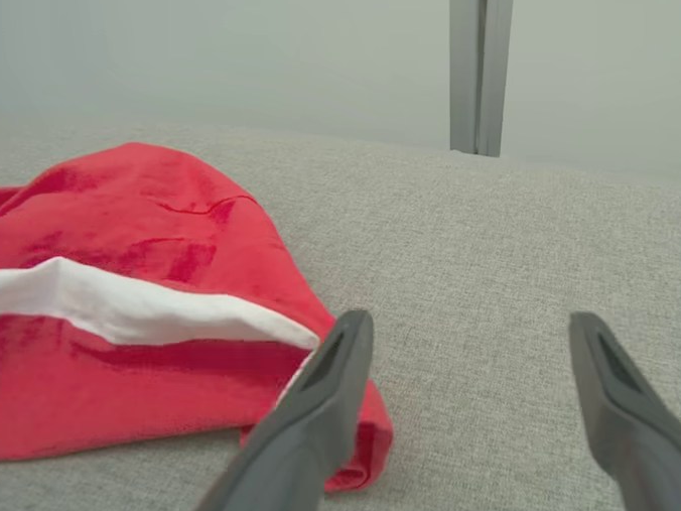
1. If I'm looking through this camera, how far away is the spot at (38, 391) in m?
0.213 m
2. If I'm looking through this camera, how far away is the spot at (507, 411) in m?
0.187 m
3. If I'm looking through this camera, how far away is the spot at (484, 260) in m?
0.266 m
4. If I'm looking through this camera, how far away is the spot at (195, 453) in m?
0.200 m
